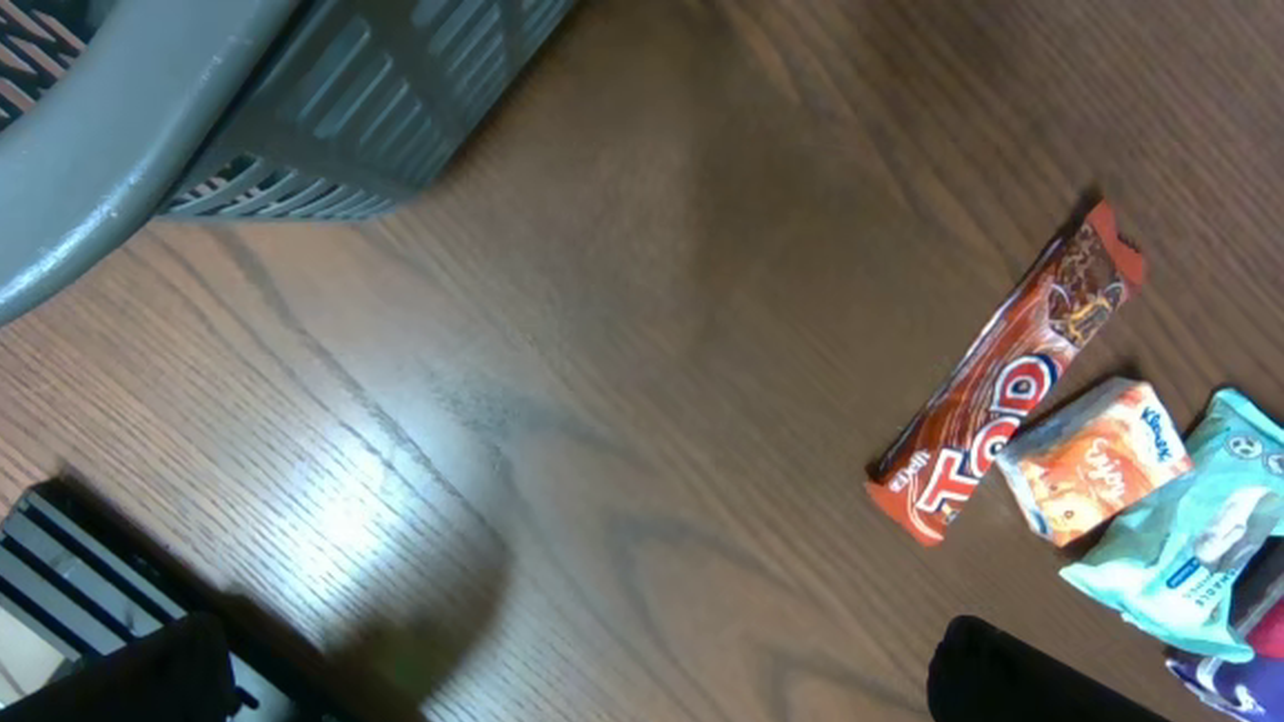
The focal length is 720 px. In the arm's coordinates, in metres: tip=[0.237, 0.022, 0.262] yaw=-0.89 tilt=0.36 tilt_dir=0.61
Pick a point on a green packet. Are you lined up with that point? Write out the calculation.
Green packet: at (1182, 540)
Where the gripper would land: (561, 413)
Gap right in the image ≈ 0.292 m
Gap up in the image ≈ -0.053 m
Image right, in the arm's axes = (cos(yaw), sin(yaw)) = (cos(-0.89), sin(-0.89)) = (0.629, -0.777)
Image up, in the arm's axes = (-sin(yaw), cos(yaw)) = (0.777, 0.629)
Move = gap right · image right + gap up · image up = 0.292 · (0.629, -0.777) + (-0.053) · (0.777, 0.629) = (0.142, -0.260) m
Target = tip + move = (0.237, 0.022) + (0.142, -0.260) = (0.379, -0.238) m
Distance to move = √(0.142² + (-0.260)²) = 0.296 m
Lined up (within 0.02 m)? 0.296 ≥ 0.02, so no
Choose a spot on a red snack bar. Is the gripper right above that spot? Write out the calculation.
Red snack bar: at (1085, 278)
Where the gripper would land: (561, 413)
Gap right in the image ≈ 0.244 m
Gap up in the image ≈ 0.069 m
Image right, in the arm's axes = (cos(yaw), sin(yaw)) = (cos(-0.89), sin(-0.89)) = (0.629, -0.777)
Image up, in the arm's axes = (-sin(yaw), cos(yaw)) = (0.777, 0.629)
Move = gap right · image right + gap up · image up = 0.244 · (0.629, -0.777) + 0.069 · (0.777, 0.629) = (0.207, -0.146) m
Target = tip + move = (0.237, 0.022) + (0.207, -0.146) = (0.444, -0.124) m
Distance to move = √(0.207² + (-0.146)²) = 0.253 m
Lined up (within 0.02 m)? 0.253 ≥ 0.02, so no
